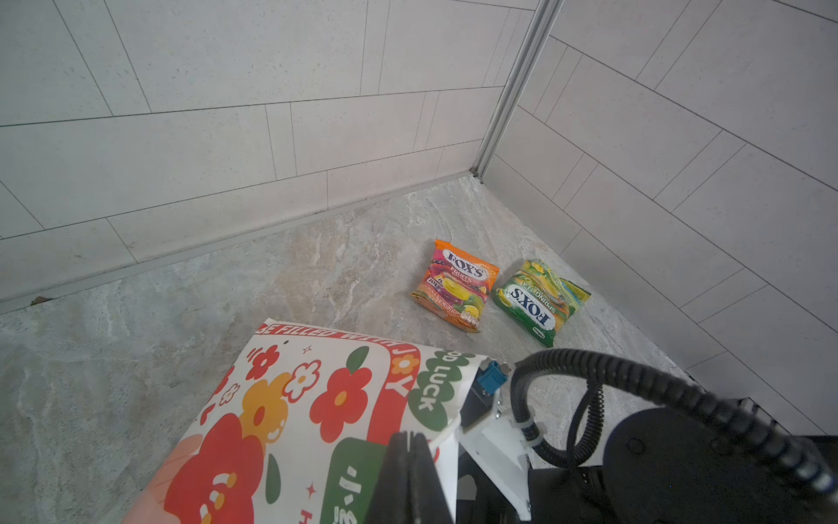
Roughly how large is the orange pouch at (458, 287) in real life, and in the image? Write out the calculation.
Actual span ≈ 12.0 cm
Endpoints: (426, 272), (486, 300)
Apparent span = √((486 - 426)² + (300 - 272)²) = 66 px
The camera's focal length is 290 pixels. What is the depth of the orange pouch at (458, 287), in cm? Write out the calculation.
Depth = focal length × actual span / apparent span = 290 × 12.0 / 66 = 52.7 cm
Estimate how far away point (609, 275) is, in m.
0.673
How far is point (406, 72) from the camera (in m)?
0.520
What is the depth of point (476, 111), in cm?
69.7
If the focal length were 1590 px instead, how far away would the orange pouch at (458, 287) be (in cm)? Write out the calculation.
Depth = focal length × actual span / apparent span = 1590 × 12.0 / 66 = 289.1 cm
